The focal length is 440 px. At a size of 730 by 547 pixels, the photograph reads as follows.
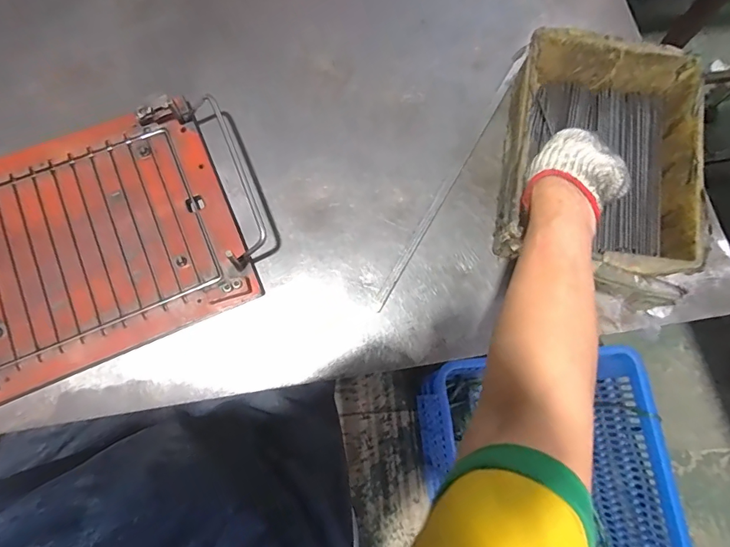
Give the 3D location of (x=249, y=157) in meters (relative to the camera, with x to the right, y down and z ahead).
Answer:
(-0.130, -0.130, 0.496)

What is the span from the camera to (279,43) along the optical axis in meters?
0.53

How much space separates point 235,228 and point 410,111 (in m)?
0.24

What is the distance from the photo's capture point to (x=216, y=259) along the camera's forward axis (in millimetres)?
451

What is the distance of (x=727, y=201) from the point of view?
1376mm

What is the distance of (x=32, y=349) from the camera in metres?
0.42

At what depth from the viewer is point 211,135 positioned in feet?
1.64

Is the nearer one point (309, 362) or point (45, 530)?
point (45, 530)

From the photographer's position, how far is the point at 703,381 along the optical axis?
115.6cm

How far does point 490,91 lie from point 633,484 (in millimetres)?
829

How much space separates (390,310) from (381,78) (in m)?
0.28

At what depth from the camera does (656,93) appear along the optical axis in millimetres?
500

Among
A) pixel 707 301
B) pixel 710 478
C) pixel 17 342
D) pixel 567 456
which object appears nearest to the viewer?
pixel 567 456

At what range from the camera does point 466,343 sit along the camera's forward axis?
0.45 metres

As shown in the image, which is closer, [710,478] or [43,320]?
[43,320]

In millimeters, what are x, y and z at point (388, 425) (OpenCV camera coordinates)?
(57, 372, 1084)

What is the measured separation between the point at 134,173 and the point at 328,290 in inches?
9.59

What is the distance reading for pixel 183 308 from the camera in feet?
1.44

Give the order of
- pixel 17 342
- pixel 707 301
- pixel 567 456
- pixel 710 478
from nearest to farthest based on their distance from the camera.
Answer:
pixel 567 456 → pixel 17 342 → pixel 707 301 → pixel 710 478

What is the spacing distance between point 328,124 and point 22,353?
0.39m

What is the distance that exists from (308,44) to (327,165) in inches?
6.18

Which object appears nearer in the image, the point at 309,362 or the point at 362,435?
the point at 309,362

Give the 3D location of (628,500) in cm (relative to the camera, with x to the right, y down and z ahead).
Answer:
(53.5, 46.1, 90.2)
